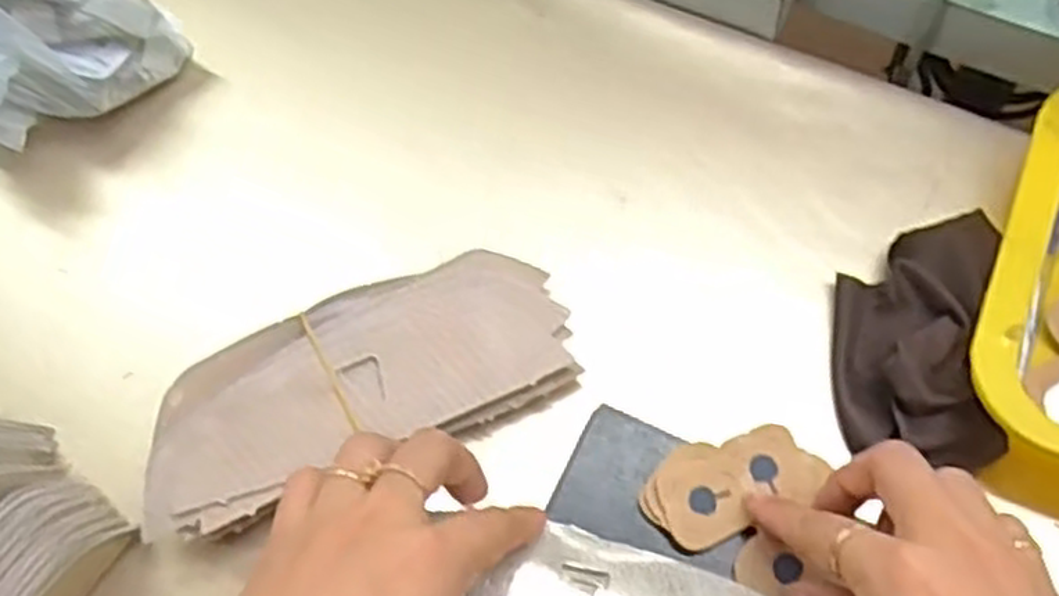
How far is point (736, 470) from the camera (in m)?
0.381
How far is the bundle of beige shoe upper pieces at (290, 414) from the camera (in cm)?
42.4
